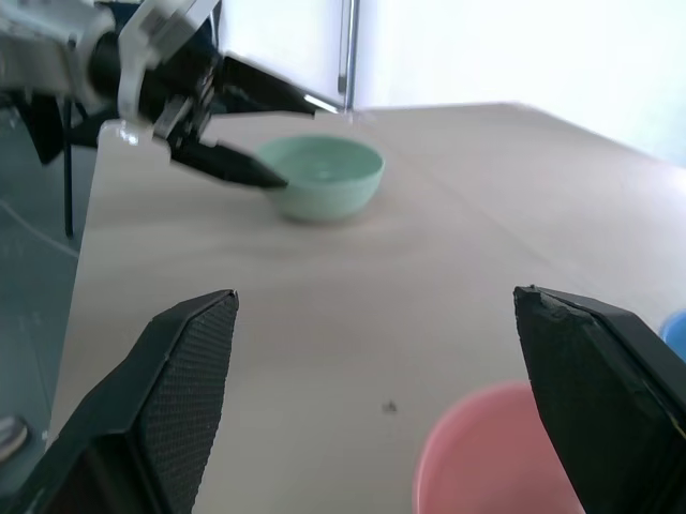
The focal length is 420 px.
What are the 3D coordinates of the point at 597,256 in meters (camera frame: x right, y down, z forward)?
(0.246, -0.001, 0.395)

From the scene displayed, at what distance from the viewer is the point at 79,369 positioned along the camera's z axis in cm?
25.5

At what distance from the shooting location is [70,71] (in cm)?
25.8

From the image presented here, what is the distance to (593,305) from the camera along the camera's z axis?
76mm

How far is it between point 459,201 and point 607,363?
1.347 ft

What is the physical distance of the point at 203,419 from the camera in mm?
77

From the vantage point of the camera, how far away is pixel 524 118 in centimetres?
75.5

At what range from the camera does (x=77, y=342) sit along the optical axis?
10.69 inches

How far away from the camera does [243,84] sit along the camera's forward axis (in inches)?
12.28

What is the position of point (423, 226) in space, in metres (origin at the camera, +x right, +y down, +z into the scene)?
(0.084, -0.030, 0.411)

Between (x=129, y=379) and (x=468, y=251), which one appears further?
(x=468, y=251)

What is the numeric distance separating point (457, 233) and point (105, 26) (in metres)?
0.321

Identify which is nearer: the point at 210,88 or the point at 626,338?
the point at 626,338

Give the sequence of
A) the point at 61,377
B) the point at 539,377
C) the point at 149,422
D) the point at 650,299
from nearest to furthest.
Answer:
the point at 149,422, the point at 539,377, the point at 61,377, the point at 650,299

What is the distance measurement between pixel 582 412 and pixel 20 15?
0.331 meters

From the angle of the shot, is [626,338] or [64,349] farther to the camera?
[64,349]

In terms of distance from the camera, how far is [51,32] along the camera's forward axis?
24.7cm

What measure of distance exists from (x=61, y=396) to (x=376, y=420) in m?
0.180

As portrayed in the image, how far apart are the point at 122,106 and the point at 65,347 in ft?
0.522

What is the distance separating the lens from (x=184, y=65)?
0.266 meters

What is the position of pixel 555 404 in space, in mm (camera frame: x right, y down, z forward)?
(43, 29, 82)

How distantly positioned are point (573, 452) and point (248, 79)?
0.309 metres

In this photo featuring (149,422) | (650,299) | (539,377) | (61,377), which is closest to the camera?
(149,422)
